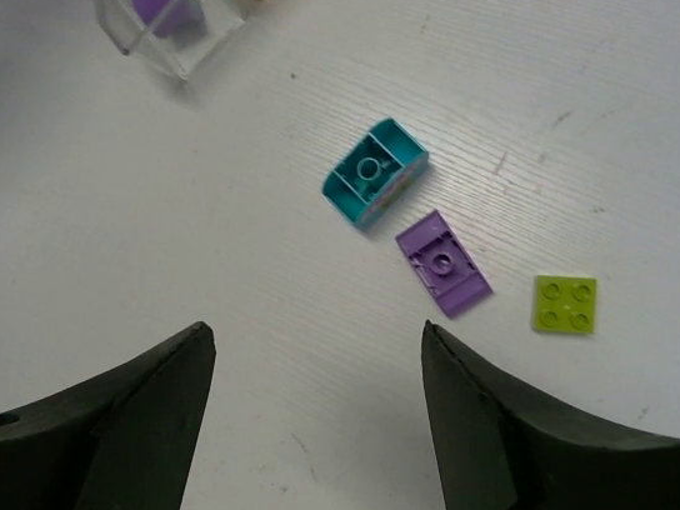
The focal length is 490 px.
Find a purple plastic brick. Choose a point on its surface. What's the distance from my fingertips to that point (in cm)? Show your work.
Where the fingertips would meet: at (317, 334), depth ≈ 14.9 cm
Purple plastic brick: at (430, 246), depth ≈ 30.0 cm
Ahead = object depth − fingertip depth = 30.0 − 14.9 = 15.1 cm
Right of the fingertips ≈ 6.3 cm
Down from the fingertips ≈ -3.7 cm
Distance = √(ahead² + right² + down²) = √(15.1² + 6.3² + (-3.7)²) = 16.8 cm
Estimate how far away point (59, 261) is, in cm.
40.3
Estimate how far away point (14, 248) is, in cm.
41.7
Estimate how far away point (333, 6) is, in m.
0.335
